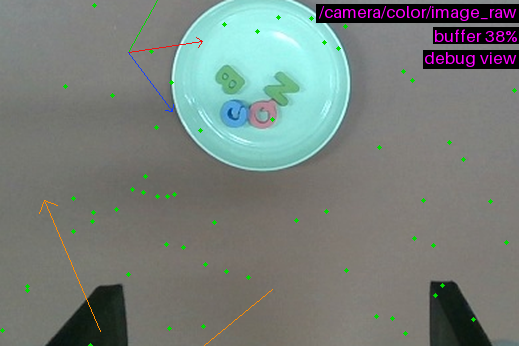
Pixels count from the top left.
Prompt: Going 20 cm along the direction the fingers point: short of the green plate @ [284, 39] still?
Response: Yes

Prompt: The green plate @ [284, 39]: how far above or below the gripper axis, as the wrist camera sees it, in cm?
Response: Around 8.4 cm up, I think.

